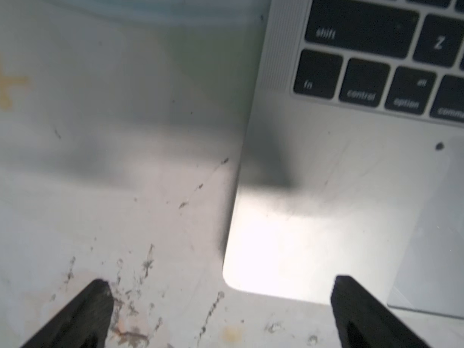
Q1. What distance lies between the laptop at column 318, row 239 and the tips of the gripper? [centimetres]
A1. ~5.4 cm

